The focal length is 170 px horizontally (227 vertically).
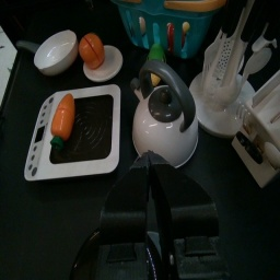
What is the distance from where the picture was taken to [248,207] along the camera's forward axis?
253 millimetres

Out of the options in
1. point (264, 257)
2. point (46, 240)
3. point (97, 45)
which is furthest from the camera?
point (97, 45)

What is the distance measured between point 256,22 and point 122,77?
10.74 inches

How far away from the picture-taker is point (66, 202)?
0.286m

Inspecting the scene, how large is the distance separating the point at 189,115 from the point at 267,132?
0.095 metres

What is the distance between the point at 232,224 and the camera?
24.4cm

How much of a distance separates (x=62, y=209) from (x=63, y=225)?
0.070ft

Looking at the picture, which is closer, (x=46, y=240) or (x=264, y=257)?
(x=264, y=257)

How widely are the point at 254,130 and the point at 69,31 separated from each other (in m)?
0.480

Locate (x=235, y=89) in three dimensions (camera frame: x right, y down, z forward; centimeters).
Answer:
(15.9, -6.4, 28.1)

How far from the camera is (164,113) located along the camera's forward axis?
0.875 ft

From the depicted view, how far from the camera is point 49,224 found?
0.893 ft

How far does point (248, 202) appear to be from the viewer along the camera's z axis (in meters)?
0.255

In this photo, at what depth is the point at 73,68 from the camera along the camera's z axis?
447 millimetres

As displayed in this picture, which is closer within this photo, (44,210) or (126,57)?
(44,210)

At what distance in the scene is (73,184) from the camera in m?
0.299

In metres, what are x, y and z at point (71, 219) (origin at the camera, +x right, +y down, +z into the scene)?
(-0.108, 0.094, 0.273)
